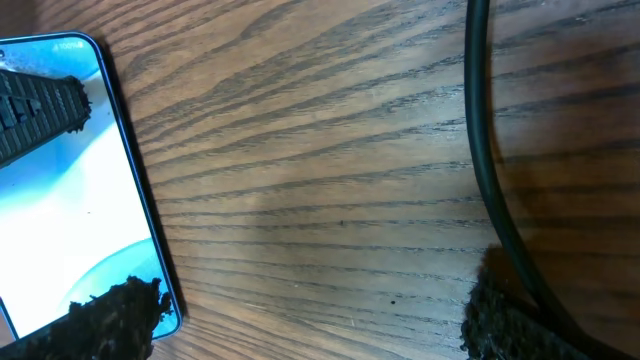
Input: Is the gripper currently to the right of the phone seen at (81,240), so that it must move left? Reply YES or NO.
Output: YES
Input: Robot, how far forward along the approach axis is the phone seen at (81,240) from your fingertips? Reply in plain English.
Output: I'd say 6.9 centimeters.
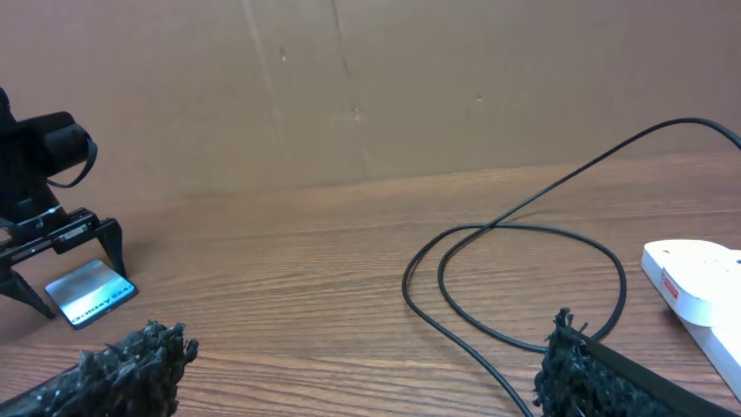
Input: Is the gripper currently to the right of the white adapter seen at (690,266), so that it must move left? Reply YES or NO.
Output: NO
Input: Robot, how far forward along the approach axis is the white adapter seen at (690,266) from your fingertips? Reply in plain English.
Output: I'd say 15.6 centimeters.
